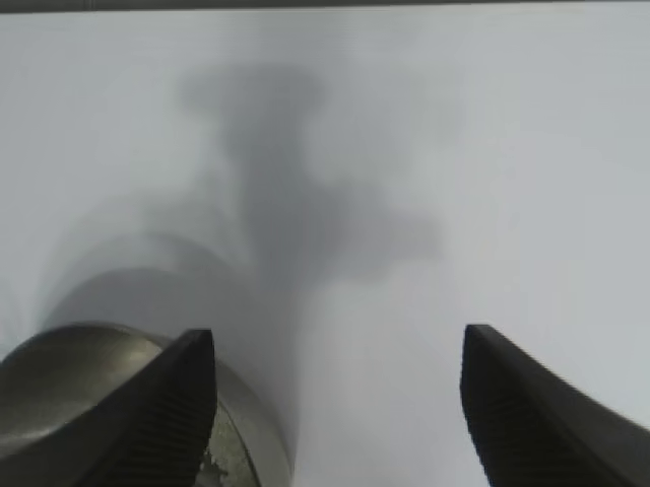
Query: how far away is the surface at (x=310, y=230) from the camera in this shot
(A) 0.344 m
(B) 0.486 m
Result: (A)
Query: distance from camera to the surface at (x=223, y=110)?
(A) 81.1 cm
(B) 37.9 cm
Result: (B)
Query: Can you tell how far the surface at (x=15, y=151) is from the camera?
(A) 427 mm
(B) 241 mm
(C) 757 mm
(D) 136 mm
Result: (A)
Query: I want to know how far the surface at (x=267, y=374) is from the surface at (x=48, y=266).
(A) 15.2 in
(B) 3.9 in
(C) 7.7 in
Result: (C)
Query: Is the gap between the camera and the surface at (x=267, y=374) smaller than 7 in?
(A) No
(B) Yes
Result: (A)
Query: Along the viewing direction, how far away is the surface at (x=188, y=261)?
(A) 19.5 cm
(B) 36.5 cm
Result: (B)
